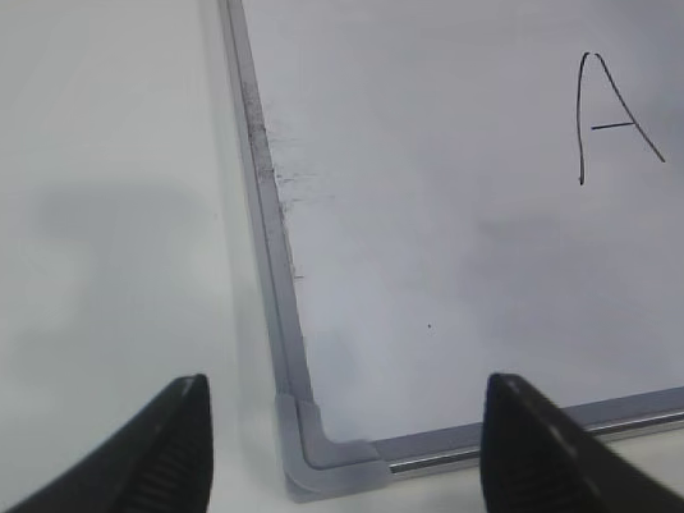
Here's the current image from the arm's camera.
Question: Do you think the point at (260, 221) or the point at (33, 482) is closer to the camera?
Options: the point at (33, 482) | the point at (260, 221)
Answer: the point at (33, 482)

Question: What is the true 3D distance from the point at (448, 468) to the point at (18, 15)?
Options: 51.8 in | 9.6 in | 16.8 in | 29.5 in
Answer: 16.8 in

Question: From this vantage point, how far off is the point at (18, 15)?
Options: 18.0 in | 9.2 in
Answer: 18.0 in

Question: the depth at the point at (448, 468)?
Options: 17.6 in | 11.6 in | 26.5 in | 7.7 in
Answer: 11.6 in

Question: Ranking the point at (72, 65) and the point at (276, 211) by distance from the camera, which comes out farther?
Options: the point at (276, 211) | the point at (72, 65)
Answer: the point at (72, 65)

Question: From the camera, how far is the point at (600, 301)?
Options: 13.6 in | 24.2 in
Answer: 13.6 in

